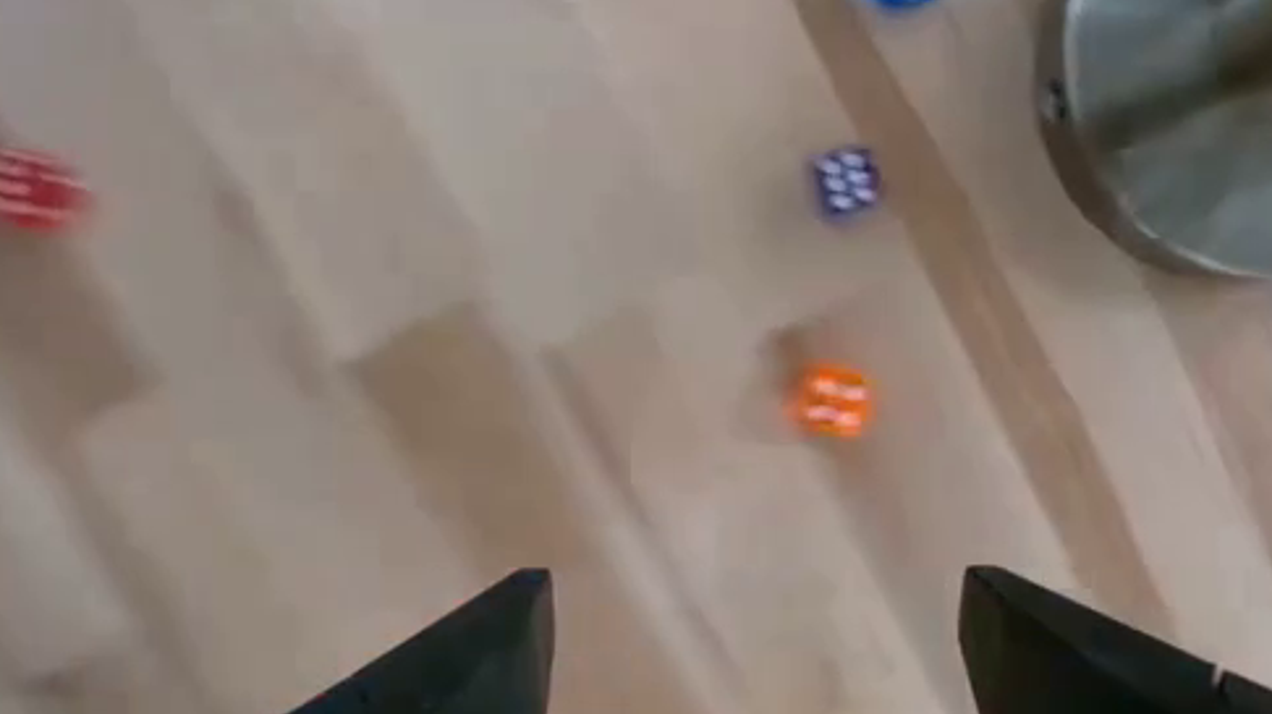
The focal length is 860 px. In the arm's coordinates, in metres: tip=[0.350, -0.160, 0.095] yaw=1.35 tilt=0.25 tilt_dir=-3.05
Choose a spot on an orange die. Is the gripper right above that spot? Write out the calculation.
Orange die: at (830, 401)
Where the gripper would land: (765, 476)
Error right in the picture ≈ 0.015 m
Error up in the picture ≈ 0.019 m
Picture right, in the arm's axes = (cos(yaw), sin(yaw)) = (cos(1.35), sin(1.35)) = (0.219, 0.976)
Picture up, in the arm's axes = (-sin(yaw), cos(yaw)) = (-0.976, 0.219)
Move = error right × picture right + error up × picture up = 0.015 × (0.219, 0.976) + 0.019 × (-0.976, 0.219) = (-0.015, 0.019) m
Goal = tip + move = (0.350, -0.160) + (-0.015, 0.019) = (0.335, -0.141) m
Distance to move = √((-0.015)² + 0.019²) = 0.024 m
Lined up (within 0.02 m)? 0.024 ≥ 0.02, so no
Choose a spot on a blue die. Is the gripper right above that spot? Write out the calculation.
Blue die: at (846, 179)
Where the gripper would land: (765, 476)
Error right in the picture ≈ 0.018 m
Error up in the picture ≈ 0.071 m
Picture right, in the arm's axes = (cos(yaw), sin(yaw)) = (cos(1.35), sin(1.35)) = (0.219, 0.976)
Picture up, in the arm's axes = (-sin(yaw), cos(yaw)) = (-0.976, 0.219)
Move = error right × picture right + error up × picture up = 0.018 × (0.219, 0.976) + 0.071 × (-0.976, 0.219) = (-0.065, 0.033) m
Goal = tip + move = (0.350, -0.160) + (-0.065, 0.033) = (0.285, -0.127) m
Distance to move = √((-0.065)² + 0.033²) = 0.073 m
Lined up (within 0.02 m)? 0.073 ≥ 0.02, so no
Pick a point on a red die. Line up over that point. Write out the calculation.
Red die: at (24, 187)
Where the gripper would land: (765, 476)
Error right in the picture ≈ -0.173 m
Error up in the picture ≈ 0.069 m
Picture right, in the arm's axes = (cos(yaw), sin(yaw)) = (cos(1.35), sin(1.35)) = (0.219, 0.976)
Picture up, in the arm's axes = (-sin(yaw), cos(yaw)) = (-0.976, 0.219)
Move = error right × picture right + error up × picture up = -0.173 × (0.219, 0.976) + 0.069 × (-0.976, 0.219) = (-0.105, -0.154) m
Goal = tip + move = (0.350, -0.160) + (-0.105, -0.154) = (0.245, -0.314) m
Distance to move = √((-0.105)² + (-0.154)²) = 0.186 m
Lined up before moving (within 0.02 m)? 0.186 ≥ 0.02, so no
